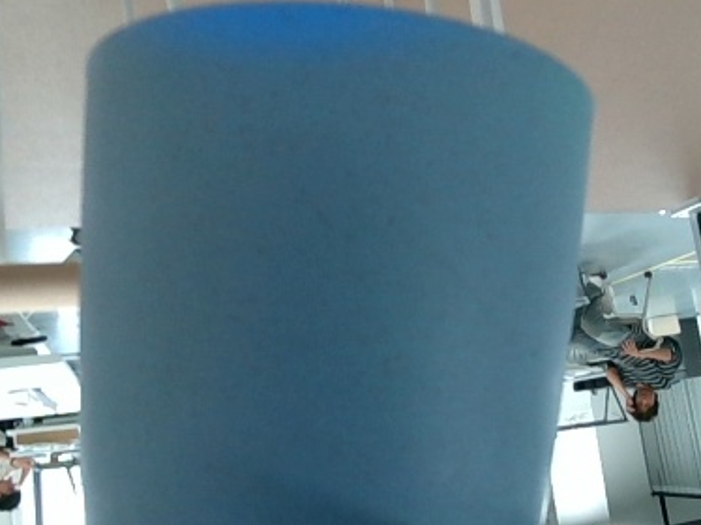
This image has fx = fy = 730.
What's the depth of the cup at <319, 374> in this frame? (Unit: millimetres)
82 mm
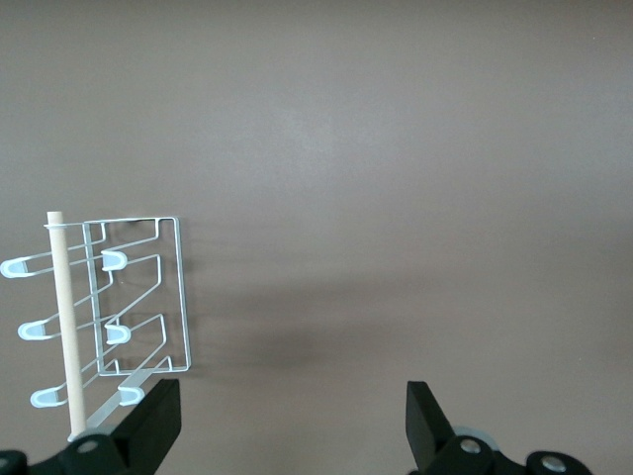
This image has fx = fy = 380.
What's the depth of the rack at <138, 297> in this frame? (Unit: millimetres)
563 mm
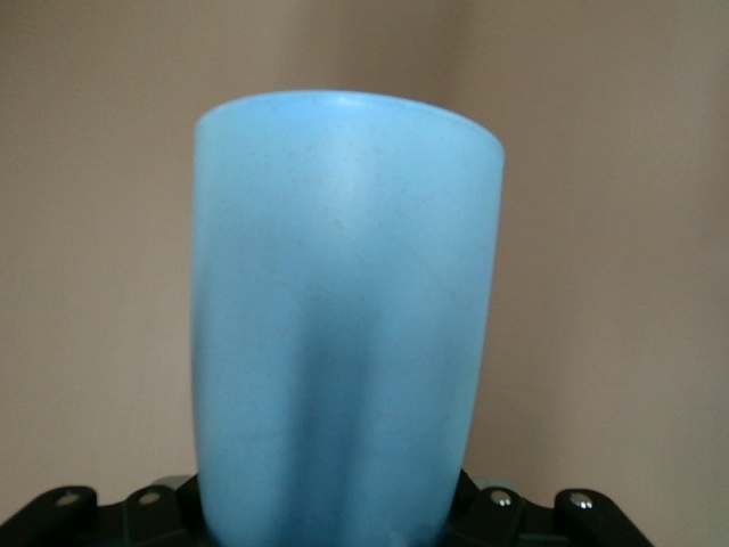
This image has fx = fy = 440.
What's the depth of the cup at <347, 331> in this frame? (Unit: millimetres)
80 mm
